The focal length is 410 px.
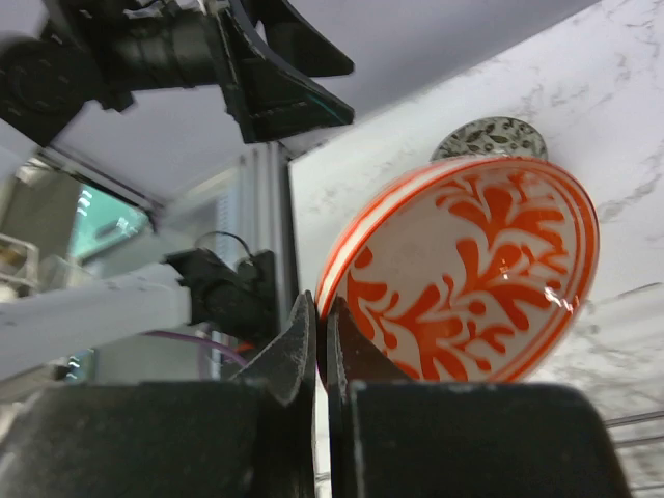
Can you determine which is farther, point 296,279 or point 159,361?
point 159,361

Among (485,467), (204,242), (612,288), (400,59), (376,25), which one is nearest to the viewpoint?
(485,467)

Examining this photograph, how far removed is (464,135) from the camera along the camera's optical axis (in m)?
0.445

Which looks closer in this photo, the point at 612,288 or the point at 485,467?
the point at 485,467

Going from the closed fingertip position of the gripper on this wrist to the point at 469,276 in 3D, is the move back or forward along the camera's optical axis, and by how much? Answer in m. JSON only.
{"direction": "forward", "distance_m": 0.036}

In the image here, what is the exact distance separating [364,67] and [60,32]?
0.412 m

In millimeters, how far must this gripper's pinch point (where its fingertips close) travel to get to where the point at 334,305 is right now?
20

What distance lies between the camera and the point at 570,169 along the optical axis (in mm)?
422

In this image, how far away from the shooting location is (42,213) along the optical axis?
3.153 meters

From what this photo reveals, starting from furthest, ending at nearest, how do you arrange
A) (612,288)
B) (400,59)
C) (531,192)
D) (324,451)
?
1. (400,59)
2. (612,288)
3. (531,192)
4. (324,451)

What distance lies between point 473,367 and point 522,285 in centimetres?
4.3

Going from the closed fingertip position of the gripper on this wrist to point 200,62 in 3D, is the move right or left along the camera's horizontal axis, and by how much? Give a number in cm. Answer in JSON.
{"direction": "left", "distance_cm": 9.4}

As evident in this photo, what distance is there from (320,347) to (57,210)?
3587 millimetres

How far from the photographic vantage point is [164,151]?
2.301 ft

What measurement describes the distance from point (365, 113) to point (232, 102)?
40.2 cm

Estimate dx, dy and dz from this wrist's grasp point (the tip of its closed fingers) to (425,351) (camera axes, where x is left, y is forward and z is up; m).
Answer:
(-0.045, 0.035, -0.025)

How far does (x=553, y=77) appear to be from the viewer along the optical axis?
0.471m

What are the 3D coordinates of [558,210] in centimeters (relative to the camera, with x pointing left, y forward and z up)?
(-8.8, 15.5, 1.5)

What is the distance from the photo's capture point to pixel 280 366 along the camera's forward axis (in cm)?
8.4

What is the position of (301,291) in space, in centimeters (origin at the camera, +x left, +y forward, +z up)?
(3.9, 54.7, -5.5)

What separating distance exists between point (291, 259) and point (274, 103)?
31.1 centimetres

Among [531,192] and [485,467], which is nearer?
[485,467]

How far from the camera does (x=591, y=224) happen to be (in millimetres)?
153

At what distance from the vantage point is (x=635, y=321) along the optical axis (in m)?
0.345

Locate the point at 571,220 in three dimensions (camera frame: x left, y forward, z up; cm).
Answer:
(-9.3, 15.6, 1.1)

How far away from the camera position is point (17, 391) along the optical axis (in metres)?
0.779
